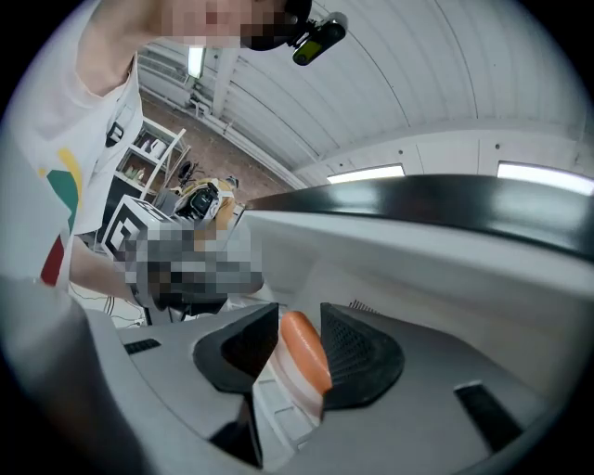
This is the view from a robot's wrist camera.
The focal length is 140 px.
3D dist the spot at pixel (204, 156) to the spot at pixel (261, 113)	128 centimeters
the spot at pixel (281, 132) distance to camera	208 centimeters
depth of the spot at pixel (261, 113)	179 centimeters
